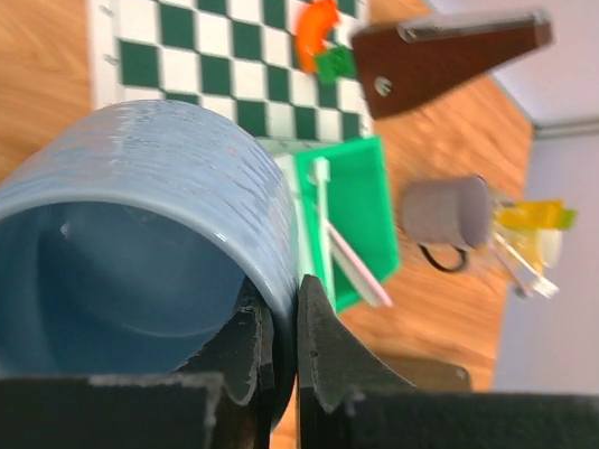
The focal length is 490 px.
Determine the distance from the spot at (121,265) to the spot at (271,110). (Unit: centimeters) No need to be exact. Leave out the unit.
34
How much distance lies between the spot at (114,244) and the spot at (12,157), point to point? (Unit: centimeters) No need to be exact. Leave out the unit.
21
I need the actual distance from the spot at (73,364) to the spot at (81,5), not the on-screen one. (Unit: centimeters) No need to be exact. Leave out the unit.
31
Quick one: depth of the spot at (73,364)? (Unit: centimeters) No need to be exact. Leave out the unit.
16
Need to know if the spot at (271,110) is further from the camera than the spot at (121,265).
Yep.
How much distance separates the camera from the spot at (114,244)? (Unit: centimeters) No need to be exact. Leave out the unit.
18
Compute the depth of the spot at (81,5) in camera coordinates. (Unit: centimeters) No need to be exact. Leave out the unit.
36
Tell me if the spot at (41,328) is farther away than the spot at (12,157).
Nope.
